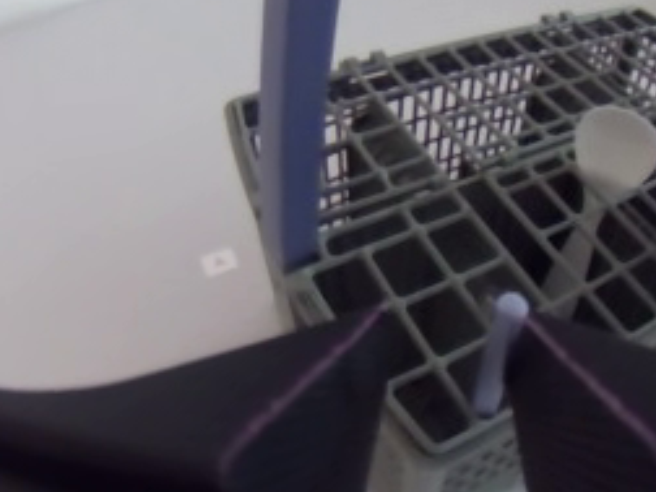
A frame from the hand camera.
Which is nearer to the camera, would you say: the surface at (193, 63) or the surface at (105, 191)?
The surface at (105, 191) sits closer.
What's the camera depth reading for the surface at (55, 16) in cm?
It's 51.9 cm away.
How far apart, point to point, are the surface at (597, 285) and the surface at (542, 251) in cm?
They're about 2.0 cm apart.
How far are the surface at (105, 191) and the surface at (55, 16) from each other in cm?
The distance is about 28.4 cm.
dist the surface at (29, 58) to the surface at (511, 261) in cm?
Looks like 48.4 cm.
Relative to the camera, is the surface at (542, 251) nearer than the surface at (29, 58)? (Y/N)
Y
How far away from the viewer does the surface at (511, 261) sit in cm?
I'd estimate 15.4 cm.
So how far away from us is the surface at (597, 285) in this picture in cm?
Maybe 14.8 cm.
